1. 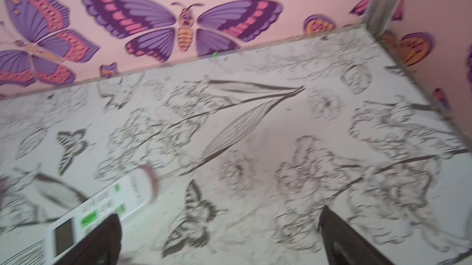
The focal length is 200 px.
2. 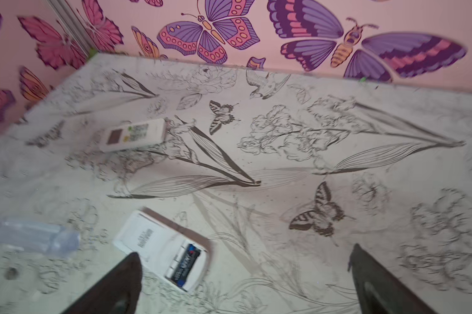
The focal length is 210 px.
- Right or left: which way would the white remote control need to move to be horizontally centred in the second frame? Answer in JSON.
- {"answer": "right"}
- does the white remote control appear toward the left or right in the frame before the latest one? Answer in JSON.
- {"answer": "left"}
